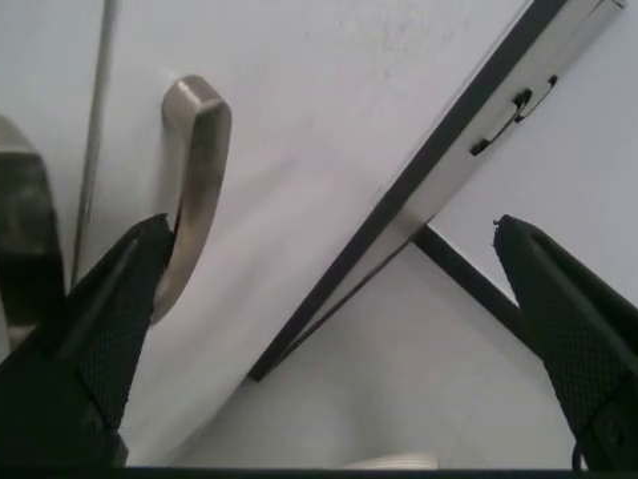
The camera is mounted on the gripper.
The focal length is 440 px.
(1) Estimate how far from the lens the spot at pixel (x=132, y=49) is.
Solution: It's 104 millimetres away.
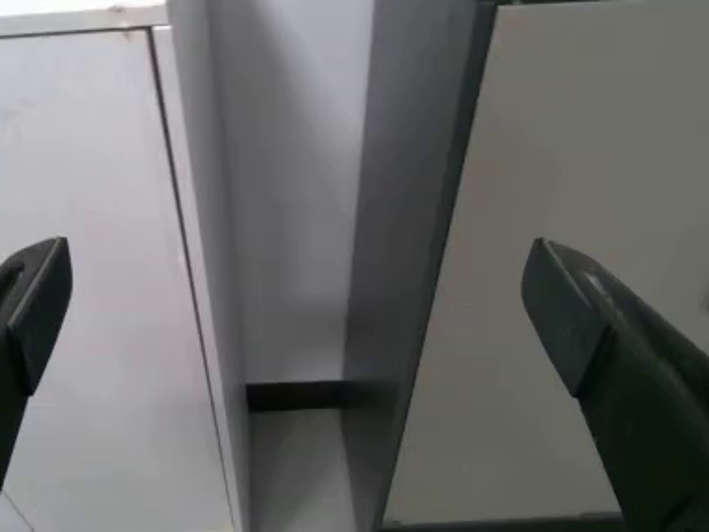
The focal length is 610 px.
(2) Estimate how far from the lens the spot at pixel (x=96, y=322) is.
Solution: It's 547 millimetres away.
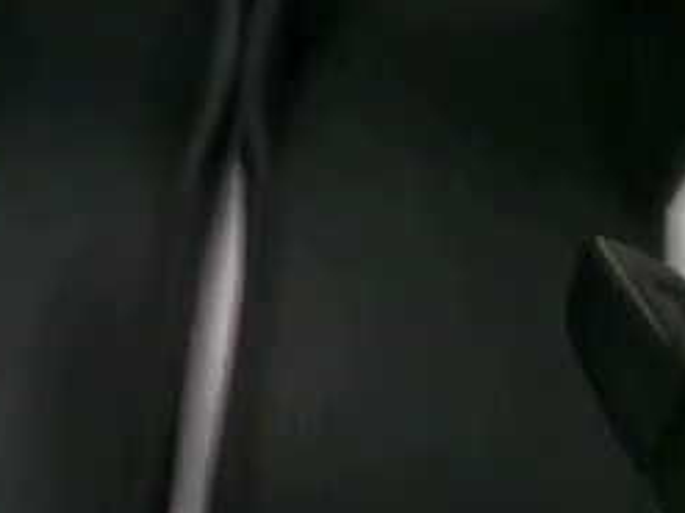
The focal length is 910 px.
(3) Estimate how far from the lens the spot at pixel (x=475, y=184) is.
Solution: It's 179 millimetres away.
